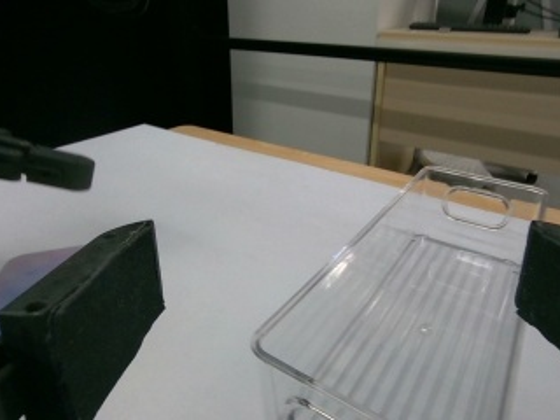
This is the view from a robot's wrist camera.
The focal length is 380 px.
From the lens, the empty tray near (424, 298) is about 28.5 cm away.
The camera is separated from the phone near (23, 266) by 33.7 cm.
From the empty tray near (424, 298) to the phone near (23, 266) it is 33.4 cm.
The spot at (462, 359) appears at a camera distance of 23.3 cm.
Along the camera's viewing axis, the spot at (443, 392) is 21.3 cm out.
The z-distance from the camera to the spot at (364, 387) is 22.0 cm.
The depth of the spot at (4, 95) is 120.3 cm.
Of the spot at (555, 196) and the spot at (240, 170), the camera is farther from the spot at (555, 196).
